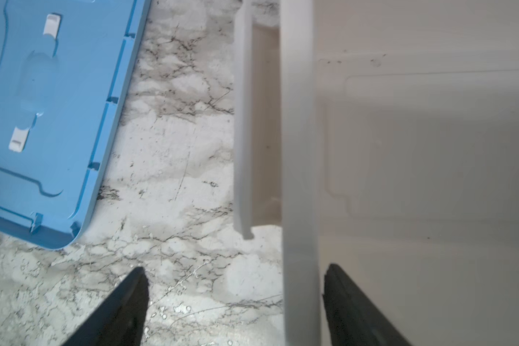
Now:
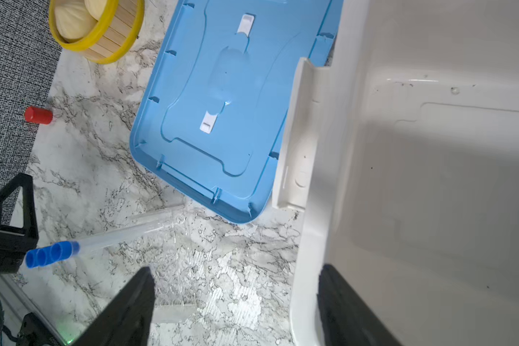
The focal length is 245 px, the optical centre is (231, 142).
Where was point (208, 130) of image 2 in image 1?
[19, 148]
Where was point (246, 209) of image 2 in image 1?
[69, 230]
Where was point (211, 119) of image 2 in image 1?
[21, 135]
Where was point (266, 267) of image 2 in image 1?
[98, 288]
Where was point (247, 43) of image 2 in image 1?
[55, 46]
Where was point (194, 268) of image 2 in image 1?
[19, 313]
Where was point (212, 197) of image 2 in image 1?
[29, 226]
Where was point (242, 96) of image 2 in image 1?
[55, 105]
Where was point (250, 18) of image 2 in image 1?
[55, 18]
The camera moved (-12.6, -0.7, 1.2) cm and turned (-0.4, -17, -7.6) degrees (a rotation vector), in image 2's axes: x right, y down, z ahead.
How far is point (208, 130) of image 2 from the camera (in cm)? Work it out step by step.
Same point in image 1: (19, 148)
Lens distortion: small
Corrected for the turn = (19, 148) rotated by (0.4, 17, 7.6) degrees = (123, 126)
Shift in x = 123 − 208 = -85 px
Pixels from centre = 123 − 231 = -108 px
Depth = (focal length × move right − pixels from centre × move ahead) / shift = (245 × (-12.6) − (-108) × 1.2) / (-85) = (-3087 − (-129.6)) / (-85) = -2957.4 / (-85) = 34.8 cm
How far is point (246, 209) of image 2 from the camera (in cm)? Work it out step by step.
Same point in image 1: (69, 230)
Lens distortion: small
Corrected for the turn = (69, 230) rotated by (0.4, 17, 7.6) degrees = (150, 202)
Shift in x = 150 − 246 = -96 px
Pixels from centre = 150 − 231 = -81 px
Depth = (focal length × move right − pixels from centre × move ahead) / shift = (245 × (-12.6) − (-81) × 1.2) / (-96) = (-3087 − (-97.2)) / (-96) = -2989.8 / (-96) = 31.1 cm
